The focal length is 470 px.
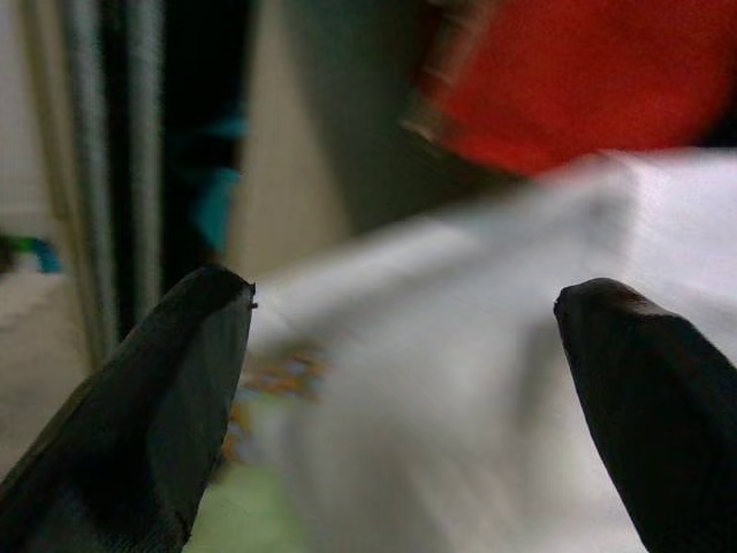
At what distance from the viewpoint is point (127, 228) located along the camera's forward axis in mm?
385

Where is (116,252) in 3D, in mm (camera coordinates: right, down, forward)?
(-218, -17, 402)

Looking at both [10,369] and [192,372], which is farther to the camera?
[10,369]

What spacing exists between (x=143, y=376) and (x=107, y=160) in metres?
0.354

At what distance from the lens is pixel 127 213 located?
375 millimetres

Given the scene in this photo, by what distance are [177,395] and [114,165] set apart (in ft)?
1.147

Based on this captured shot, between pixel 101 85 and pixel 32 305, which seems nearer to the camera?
pixel 101 85

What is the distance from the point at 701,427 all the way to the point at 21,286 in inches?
40.46

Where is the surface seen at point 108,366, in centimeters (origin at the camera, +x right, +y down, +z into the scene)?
(-3.6, 1.3, 6.3)

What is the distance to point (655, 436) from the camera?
69 millimetres

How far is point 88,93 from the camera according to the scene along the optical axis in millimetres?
330

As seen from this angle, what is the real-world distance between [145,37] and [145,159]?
0.084 meters

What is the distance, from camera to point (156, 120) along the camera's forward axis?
1.064ft

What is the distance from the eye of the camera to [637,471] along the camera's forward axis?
0.074 m

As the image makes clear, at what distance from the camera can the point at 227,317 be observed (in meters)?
0.082

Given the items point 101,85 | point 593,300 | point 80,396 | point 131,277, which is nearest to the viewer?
point 80,396

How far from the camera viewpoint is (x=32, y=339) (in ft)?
2.822

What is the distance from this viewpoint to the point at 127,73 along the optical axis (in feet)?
1.031

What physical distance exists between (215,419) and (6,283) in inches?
38.45

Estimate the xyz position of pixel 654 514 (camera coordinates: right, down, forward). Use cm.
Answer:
(4.3, 3.7, 7.1)

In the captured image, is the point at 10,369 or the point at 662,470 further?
the point at 10,369

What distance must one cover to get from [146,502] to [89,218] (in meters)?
0.393

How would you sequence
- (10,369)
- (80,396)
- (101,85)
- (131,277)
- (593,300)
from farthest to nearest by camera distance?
(10,369) > (131,277) > (101,85) > (593,300) > (80,396)
